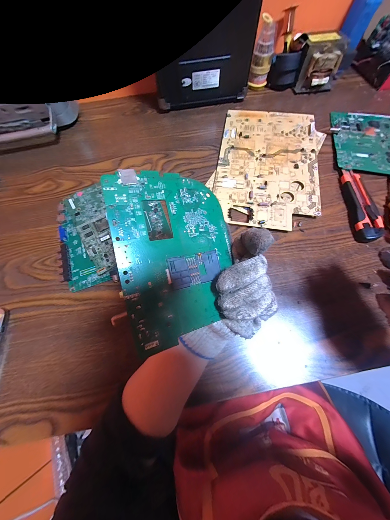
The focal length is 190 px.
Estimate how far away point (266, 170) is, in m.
0.37
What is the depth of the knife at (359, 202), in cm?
33.1
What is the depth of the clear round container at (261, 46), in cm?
43.2
